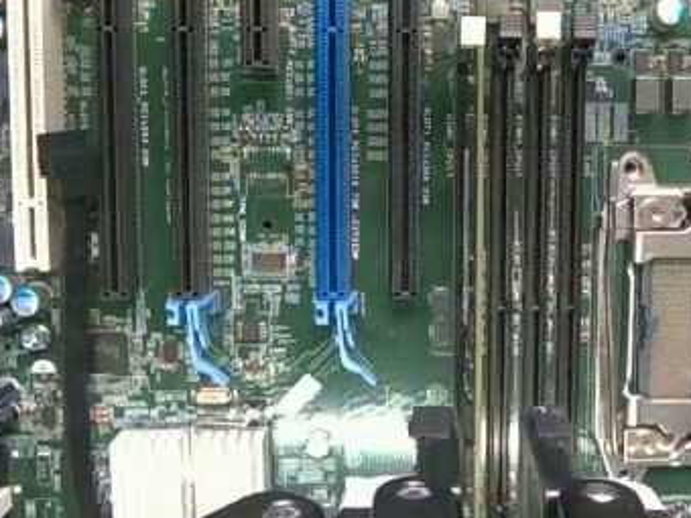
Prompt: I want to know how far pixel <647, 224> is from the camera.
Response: Roughly 22.4 centimeters.

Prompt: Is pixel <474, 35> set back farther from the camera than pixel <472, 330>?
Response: No.

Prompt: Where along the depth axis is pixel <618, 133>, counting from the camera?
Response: Roughly 22.6 centimeters.

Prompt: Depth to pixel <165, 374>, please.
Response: Roughly 24.9 centimeters.

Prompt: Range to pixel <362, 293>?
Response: Roughly 23.9 centimeters.

